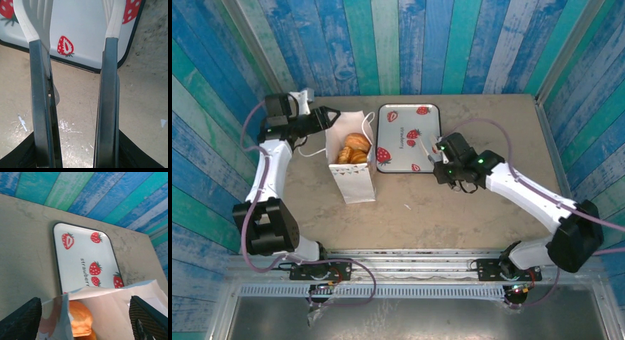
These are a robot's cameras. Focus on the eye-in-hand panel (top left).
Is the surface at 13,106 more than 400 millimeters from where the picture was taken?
No.
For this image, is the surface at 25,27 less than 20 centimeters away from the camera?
Yes.
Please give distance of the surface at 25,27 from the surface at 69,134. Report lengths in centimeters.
Around 20.3 centimeters.
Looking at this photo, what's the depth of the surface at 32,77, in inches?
Around 2.8 inches.
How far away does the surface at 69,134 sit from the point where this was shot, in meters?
Around 0.239 meters.
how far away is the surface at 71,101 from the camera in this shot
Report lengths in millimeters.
Around 243 millimeters.
